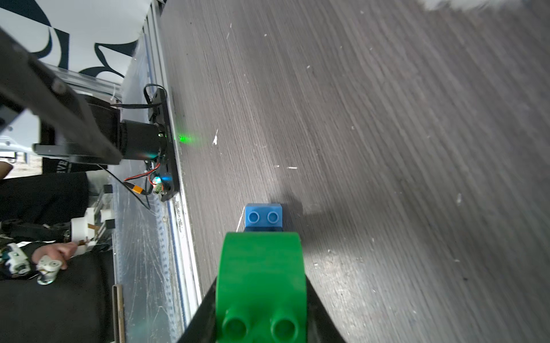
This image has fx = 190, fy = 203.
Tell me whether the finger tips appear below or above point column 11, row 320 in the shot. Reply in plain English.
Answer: The finger tips appear above point column 11, row 320 in the shot.
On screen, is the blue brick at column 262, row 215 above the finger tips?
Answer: Yes.
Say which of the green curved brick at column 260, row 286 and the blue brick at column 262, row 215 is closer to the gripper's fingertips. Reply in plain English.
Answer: The green curved brick is the closer one.
